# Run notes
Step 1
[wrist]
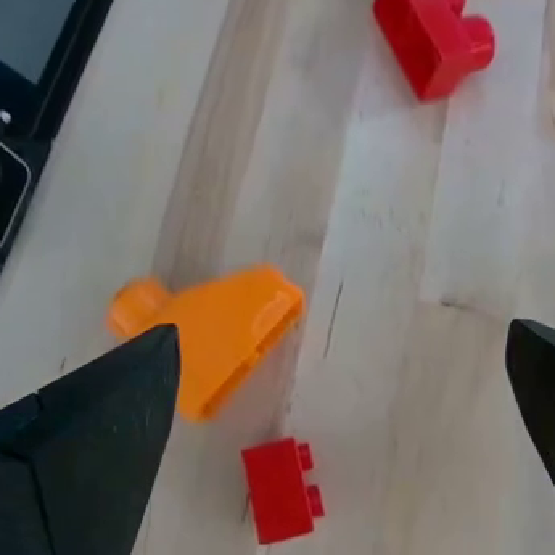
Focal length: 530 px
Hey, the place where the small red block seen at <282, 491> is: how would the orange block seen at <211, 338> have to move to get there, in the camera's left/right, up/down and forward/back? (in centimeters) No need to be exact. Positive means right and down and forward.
+3, +5, -2

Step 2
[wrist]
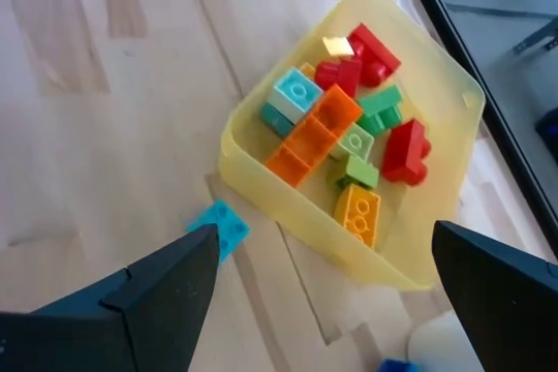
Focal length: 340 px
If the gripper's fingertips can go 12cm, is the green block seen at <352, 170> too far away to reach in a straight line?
yes

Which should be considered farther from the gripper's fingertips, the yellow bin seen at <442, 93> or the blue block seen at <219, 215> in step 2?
yellow bin

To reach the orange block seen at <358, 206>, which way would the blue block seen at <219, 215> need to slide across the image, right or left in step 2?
right

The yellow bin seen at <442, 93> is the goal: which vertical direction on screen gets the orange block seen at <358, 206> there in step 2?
up

